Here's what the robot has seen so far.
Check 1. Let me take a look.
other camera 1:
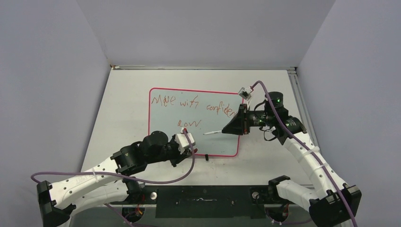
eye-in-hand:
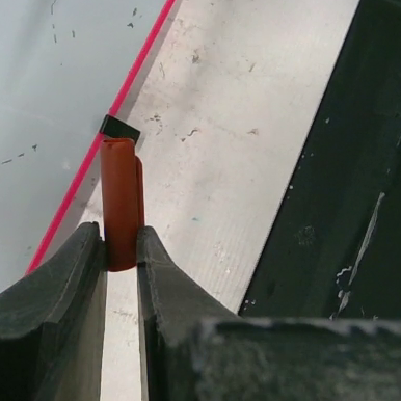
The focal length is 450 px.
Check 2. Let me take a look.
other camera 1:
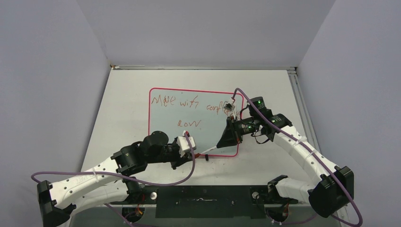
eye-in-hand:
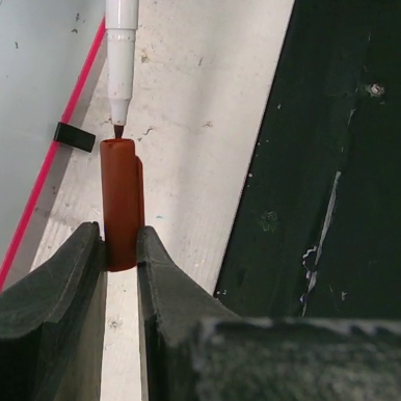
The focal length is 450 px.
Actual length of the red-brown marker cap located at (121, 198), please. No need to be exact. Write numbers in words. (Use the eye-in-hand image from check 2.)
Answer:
forty-one millimetres
